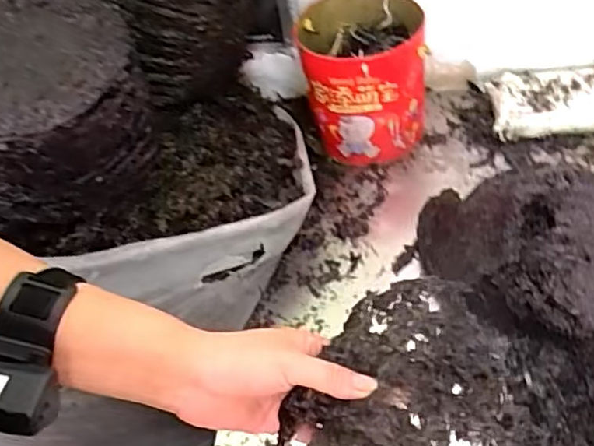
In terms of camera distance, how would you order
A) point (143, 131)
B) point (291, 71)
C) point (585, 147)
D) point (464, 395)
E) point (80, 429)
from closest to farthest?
point (464, 395), point (143, 131), point (80, 429), point (585, 147), point (291, 71)

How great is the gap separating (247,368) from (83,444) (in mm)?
497

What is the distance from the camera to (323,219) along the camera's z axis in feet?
2.605

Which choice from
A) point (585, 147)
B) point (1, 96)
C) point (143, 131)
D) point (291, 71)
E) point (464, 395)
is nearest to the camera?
point (464, 395)

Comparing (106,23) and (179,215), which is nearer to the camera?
(106,23)

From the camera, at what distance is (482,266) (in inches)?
24.38

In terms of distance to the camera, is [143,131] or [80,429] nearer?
[143,131]

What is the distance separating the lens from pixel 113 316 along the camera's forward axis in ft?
1.261

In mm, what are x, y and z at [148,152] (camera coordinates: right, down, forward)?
(-161, -78, 666)

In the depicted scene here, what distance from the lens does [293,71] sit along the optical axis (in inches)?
36.16

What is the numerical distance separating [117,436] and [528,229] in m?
0.547

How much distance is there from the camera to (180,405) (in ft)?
1.254

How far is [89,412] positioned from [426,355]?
43.4 cm

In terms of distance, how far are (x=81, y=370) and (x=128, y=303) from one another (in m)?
0.047

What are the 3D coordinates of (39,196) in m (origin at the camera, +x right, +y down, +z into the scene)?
(-0.251, -0.027, 0.614)

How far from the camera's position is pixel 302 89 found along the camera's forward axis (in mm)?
937

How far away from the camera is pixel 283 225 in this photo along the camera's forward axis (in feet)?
2.247

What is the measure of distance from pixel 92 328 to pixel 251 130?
1.433ft

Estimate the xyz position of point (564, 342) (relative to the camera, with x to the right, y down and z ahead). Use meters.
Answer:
(0.292, 0.130, 0.632)

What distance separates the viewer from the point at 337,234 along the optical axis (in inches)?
30.52

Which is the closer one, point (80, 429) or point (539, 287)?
point (539, 287)

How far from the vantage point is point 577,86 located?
32.64 inches

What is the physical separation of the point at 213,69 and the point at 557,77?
50.2 centimetres
